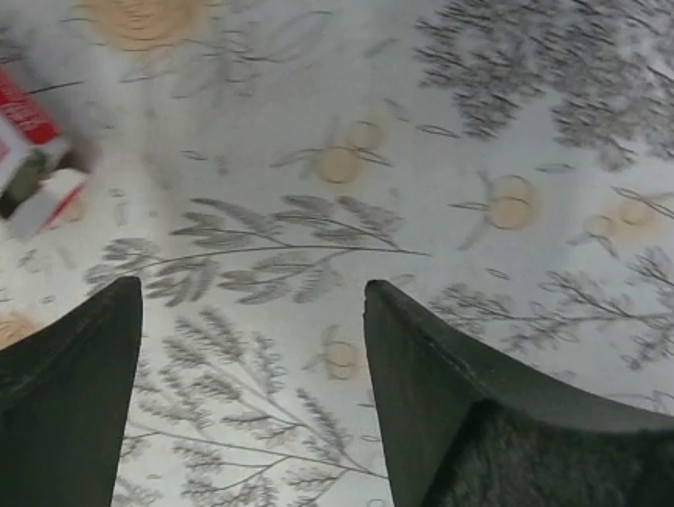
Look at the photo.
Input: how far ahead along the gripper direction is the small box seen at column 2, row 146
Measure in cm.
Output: ~5.1 cm
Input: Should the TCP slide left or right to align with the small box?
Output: Left
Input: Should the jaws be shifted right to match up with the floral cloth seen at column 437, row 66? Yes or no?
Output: Yes
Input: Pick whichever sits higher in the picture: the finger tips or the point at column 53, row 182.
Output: The point at column 53, row 182
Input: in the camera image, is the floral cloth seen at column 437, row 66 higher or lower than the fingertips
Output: Higher
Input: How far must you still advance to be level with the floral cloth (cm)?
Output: ~4.9 cm
